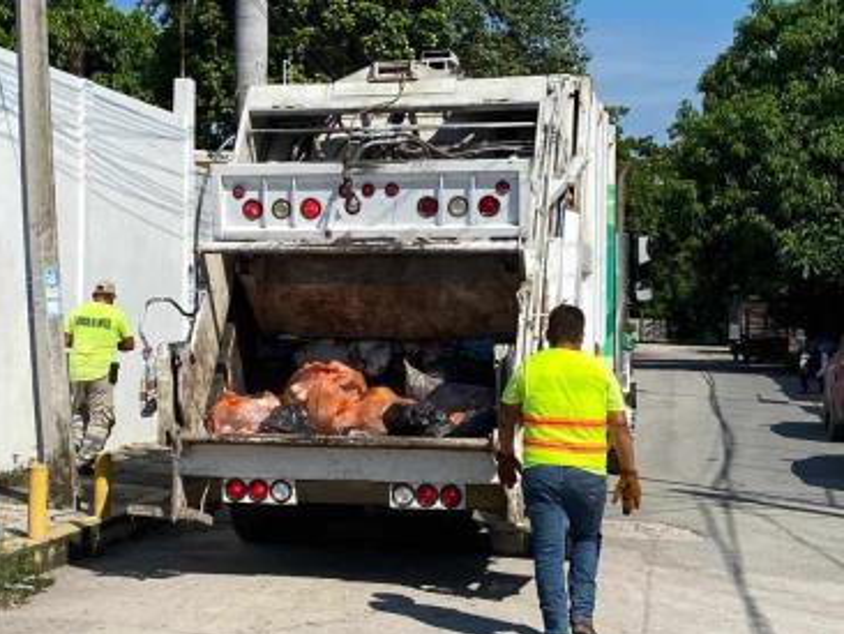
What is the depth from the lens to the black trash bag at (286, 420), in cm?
901.6
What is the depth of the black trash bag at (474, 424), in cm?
867.2
